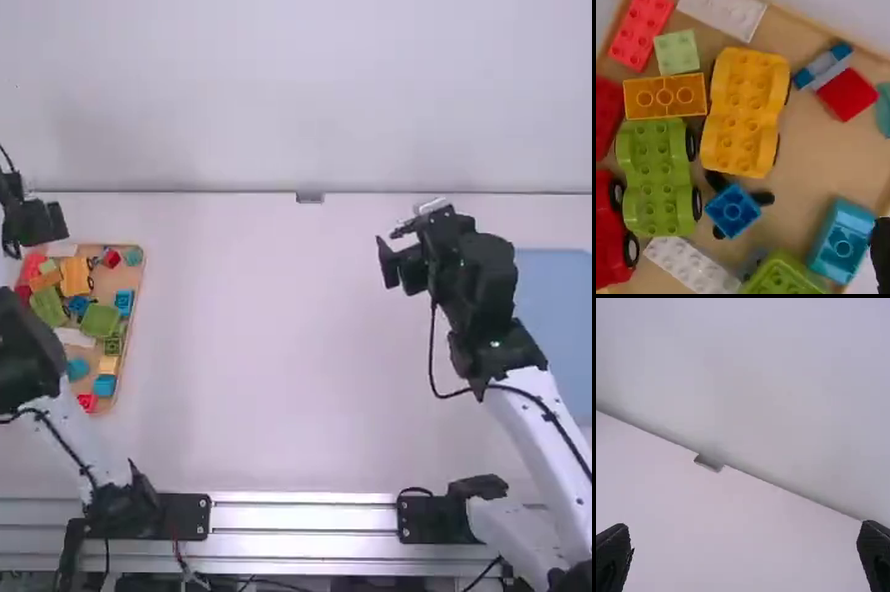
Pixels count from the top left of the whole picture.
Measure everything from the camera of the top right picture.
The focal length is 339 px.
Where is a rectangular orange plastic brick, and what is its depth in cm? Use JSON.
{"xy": [666, 96], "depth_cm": 26.4}
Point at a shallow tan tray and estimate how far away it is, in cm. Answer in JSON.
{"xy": [837, 157], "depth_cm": 27.3}
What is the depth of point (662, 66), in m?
0.266
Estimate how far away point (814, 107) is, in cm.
27.2
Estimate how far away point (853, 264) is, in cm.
25.8
